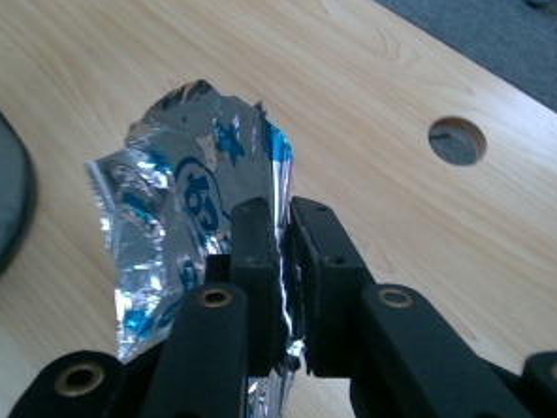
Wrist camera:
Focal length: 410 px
The surface at <55, 305> and the surface at <350, 98> are 12 in apart.
The surface at <309, 29> sits 16 in from the camera.
From where the picture was taken, the surface at <465, 6> is about 51 in away.
